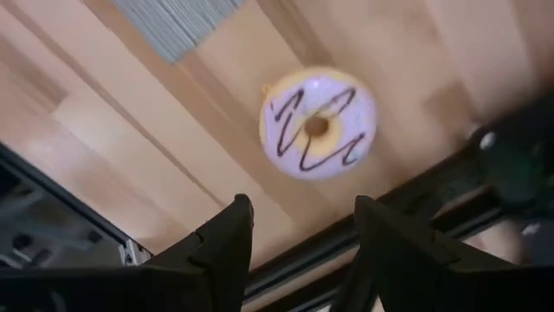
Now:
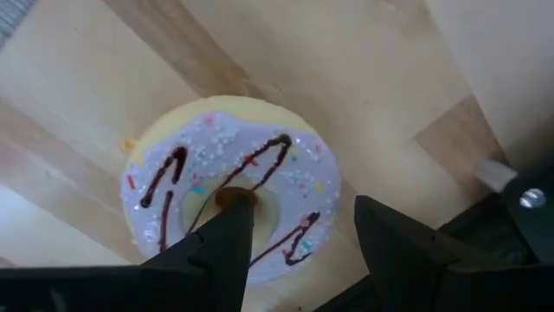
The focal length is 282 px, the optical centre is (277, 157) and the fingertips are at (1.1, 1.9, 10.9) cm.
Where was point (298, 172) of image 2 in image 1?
[357, 109]
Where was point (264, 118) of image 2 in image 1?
[344, 79]
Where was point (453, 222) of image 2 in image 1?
[440, 162]
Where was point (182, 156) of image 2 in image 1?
[301, 94]
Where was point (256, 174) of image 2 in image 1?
[335, 108]
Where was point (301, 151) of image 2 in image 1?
[360, 97]
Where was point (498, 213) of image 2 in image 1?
[469, 156]
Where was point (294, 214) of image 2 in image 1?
[351, 132]
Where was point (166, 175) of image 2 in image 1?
[290, 104]
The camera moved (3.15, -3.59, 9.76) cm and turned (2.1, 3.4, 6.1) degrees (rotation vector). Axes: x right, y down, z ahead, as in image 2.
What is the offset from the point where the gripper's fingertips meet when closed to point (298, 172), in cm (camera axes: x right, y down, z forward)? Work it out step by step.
Same point in image 1: (357, 109)
Lens distortion: small
With the camera's turn undone = (357, 109) rotated by (-2.1, -3.4, -6.1) degrees = (334, 113)
Disparity in y = 113 - 172 = -59 px
Pixels from centre = 113 - 157 = -44 px
Depth = (focal length * move down - pixels from centre * move ahead) / disparity = (282 * (-3.59) - (-44) * 9.76) / (-59) = (-1012.38 - (-429.44)) / (-59) = -582.94 / (-59) = 9.9 cm
Right of the camera = (x - centre x) * depth / focal length = (298 - 277) * 9.9 / 282 = 0.7 cm
Down from the camera = (y - centre y) * depth / focal length = (172 - 157) * 9.9 / 282 = 0.5 cm
From the fingertips = (right, down, depth) - fingertips = (0.7, 0.5, 9.9) - (1.1, 1.9, 10.9) = (-0.4, -1.4, -1.0) cm
Between the fingers? maybe
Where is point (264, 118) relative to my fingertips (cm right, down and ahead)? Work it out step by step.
Same point in image 1: (344, 79)
Lens distortion: small
With the camera's turn undone = (344, 79) rotated by (-2.1, -3.4, -6.1) degrees = (318, 85)
Disparity in x = 318 - 264 = 54 px
Pixels from centre = 318 - 277 = 41 px
Depth = (focal length * move right - pixels from centre * move ahead) / disparity = (282 * 3.15 - 41 * 9.76) / 54 = (888.3 - 400.16) / 54 = 488.14 / 54 = 9.0 cm
Right of the camera = (x - centre x) * depth / focal length = (264 - 277) * 9.0 / 282 = -0.4 cm
Down from the camera = (y - centre y) * depth / focal length = (118 - 157) * 9.0 / 282 = -1.2 cm
From the fingertips = (right, down, depth) - fingertips = (-0.4, -1.2, 9.0) - (1.1, 1.9, 10.9) = (-1.5, -3.1, -1.9) cm
Between the fingers? no
